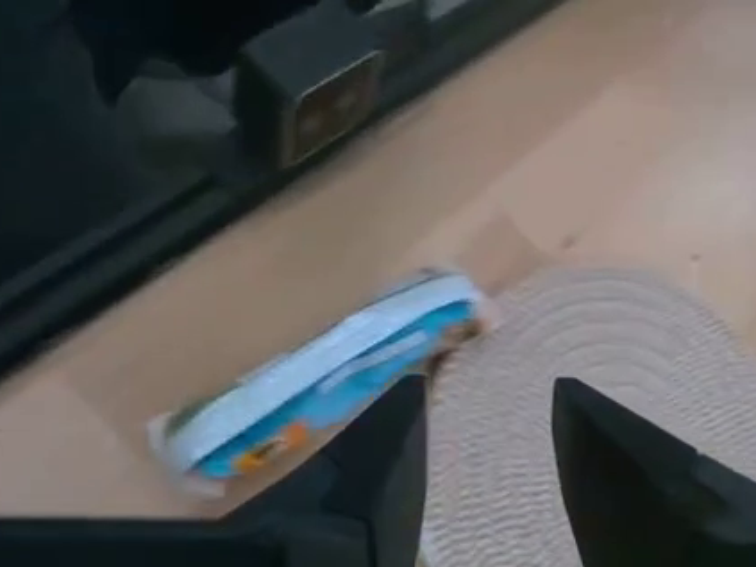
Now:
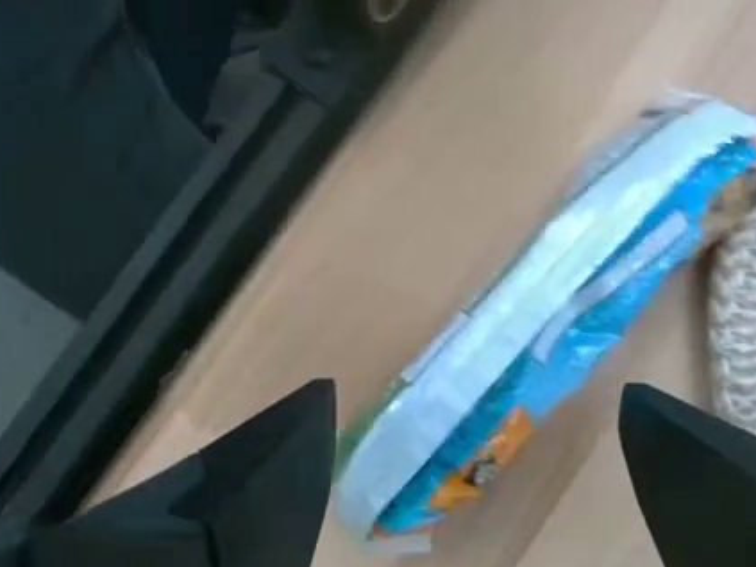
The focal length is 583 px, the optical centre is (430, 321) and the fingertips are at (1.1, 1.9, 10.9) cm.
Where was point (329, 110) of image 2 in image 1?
[234, 199]
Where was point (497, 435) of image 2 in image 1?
[283, 433]
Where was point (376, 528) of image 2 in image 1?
[192, 469]
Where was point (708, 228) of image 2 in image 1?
[438, 344]
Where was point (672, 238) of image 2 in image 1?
[416, 344]
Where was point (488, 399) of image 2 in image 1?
[284, 408]
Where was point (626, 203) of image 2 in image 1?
[396, 315]
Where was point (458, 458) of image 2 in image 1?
[258, 439]
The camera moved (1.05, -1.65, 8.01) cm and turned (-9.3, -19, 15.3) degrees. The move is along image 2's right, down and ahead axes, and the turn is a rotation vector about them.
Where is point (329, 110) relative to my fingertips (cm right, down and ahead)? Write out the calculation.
Match in image 1: (234, 199)
Lens distortion: small
With the camera's turn undone = (234, 199) rotated by (9.3, 19, -15.3) degrees = (392, 138)
Parallax in x = 392 − 329 = 63 px
Pixels from centre = 392 − 430 = -38 px
Depth = (focal length × move right − pixels from centre × move ahead) ÷ parallax = (583 × 1.05 − (-38) × 8.01) ÷ 63 = (612.15 − (-304.38)) ÷ 63 = 916.53 ÷ 63 = 14.5 cm
Right of the camera = (x − centre x) × depth ÷ focal length = (329 − 430) × 14.5 ÷ 583 = -2.5 cm
Down from the camera = (y − centre y) × depth ÷ focal length = (110 − 321) × 14.5 ÷ 583 = -5.2 cm
Offset = (right, down, depth) − fingertips = (-2.5, -5.2, 14.5) − (1.1, 1.9, 10.9) = (-3.6, -7.1, 3.6) cm
Between the fingers? no
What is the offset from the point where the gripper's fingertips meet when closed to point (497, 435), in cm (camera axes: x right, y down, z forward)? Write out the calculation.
Match in image 1: (283, 433)
Lens distortion: small
With the camera's turn undone = (283, 433) rotated by (9.3, 19, -15.3) degrees = (499, 344)
Parallax in y = 344 − 435 = -91 px
Pixels from centre = 344 − 321 = 23 px
Depth = (focal length × move down − pixels from centre × move ahead) ÷ parallax = (583 × (-1.65) − 23 × 8.01) ÷ (-91) = (-961.95 − 184.23) ÷ (-91) = -1146.18 ÷ (-91) = 12.6 cm
Right of the camera = (x − centre x) × depth ÷ focal length = (497 − 430) × 12.6 ÷ 583 = 1.4 cm
Down from the camera = (y − centre y) × depth ÷ focal length = (435 − 321) × 12.6 ÷ 583 = 2.5 cm
Offset = (right, down, depth) − fingertips = (1.4, 2.5, 12.6) − (1.1, 1.9, 10.9) = (0.3, 0.6, 1.7) cm
Between the fingers? maybe
